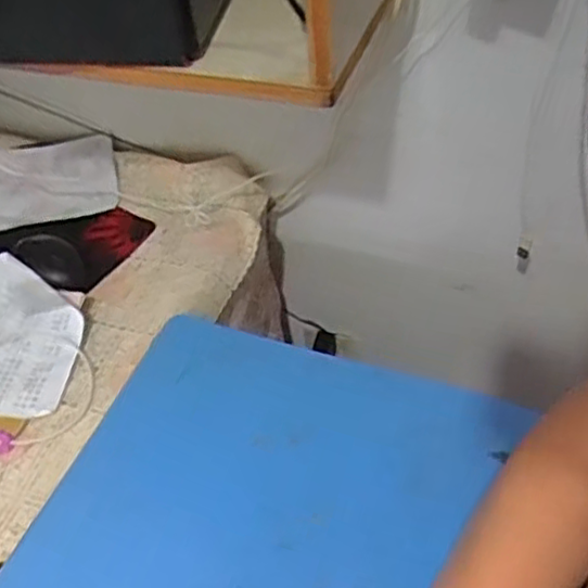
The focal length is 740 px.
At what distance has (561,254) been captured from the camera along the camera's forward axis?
2.942ft

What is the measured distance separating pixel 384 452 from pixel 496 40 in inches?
16.68

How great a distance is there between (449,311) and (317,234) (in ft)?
0.731

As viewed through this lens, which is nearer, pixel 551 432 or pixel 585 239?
pixel 551 432

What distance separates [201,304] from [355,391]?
0.819 feet

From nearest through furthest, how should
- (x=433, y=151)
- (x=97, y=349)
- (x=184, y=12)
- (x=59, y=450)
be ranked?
(x=184, y=12) < (x=59, y=450) < (x=97, y=349) < (x=433, y=151)

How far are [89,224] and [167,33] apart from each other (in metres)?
0.444

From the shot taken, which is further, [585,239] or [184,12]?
[585,239]

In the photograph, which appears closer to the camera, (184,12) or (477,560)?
(477,560)

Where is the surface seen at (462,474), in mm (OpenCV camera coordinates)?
(147, 157, 649)

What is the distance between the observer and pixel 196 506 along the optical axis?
64.7 centimetres

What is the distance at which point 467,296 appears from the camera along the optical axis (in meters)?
1.043

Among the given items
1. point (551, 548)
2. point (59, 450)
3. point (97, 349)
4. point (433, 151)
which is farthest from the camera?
point (433, 151)

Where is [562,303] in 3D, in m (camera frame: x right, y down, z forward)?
(0.349, 0.012, 0.967)

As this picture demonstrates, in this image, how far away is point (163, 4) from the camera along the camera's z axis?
54.0 centimetres

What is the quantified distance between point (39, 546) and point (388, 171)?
607 millimetres

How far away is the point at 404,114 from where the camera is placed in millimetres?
881

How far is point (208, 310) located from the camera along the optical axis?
34.26 inches

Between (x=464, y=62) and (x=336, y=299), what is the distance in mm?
460

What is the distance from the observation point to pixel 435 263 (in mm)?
1024

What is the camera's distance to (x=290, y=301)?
3.924ft

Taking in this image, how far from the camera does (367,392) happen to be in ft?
2.270

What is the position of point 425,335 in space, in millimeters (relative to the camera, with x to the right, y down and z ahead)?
(198, 63, 1118)
